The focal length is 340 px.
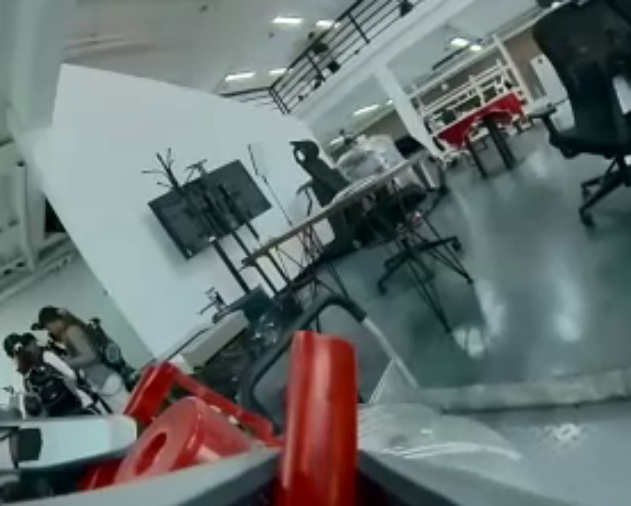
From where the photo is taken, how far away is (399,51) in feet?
18.336

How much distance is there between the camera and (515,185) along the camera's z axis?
9.326ft

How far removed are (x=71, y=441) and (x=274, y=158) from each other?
184.03 inches

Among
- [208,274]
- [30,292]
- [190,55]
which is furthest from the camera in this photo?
[190,55]

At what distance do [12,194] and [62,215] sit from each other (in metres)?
1.557

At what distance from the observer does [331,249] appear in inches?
174.93

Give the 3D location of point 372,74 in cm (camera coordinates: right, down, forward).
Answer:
(104.4, -336.1, 600.8)

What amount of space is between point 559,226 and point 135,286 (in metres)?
2.782

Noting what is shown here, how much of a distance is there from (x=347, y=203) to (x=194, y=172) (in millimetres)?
2809

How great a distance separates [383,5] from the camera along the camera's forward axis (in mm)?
5488

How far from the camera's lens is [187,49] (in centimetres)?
695.8

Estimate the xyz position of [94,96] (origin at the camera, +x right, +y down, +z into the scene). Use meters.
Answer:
(-2.350, -1.690, 3.165)

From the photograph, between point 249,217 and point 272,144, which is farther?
point 272,144

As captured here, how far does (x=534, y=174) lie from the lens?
281.2 cm

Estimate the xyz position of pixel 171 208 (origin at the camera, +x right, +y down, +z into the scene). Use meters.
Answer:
(-1.447, -0.459, 3.319)

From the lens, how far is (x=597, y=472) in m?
0.626

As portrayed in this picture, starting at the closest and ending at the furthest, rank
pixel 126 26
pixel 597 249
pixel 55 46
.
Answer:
pixel 597 249 < pixel 55 46 < pixel 126 26

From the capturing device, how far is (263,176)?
14.073 feet

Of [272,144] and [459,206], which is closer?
[459,206]

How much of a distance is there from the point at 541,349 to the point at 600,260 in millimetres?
569

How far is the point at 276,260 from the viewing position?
3.889m

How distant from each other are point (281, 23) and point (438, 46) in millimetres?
3083

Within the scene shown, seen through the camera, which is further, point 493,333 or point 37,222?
point 37,222
